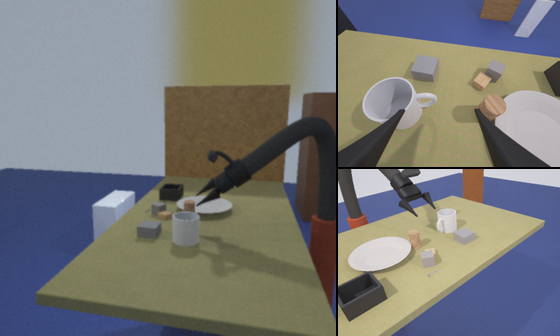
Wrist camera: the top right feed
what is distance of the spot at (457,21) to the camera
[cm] Around 226.3 centimetres.
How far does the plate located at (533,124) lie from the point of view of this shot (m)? Somewhere near 0.218 metres.
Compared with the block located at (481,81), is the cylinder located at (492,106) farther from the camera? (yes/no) no
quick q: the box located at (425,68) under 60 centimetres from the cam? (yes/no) yes
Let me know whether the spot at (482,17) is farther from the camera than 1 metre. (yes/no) yes
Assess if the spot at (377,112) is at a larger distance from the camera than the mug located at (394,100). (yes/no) no
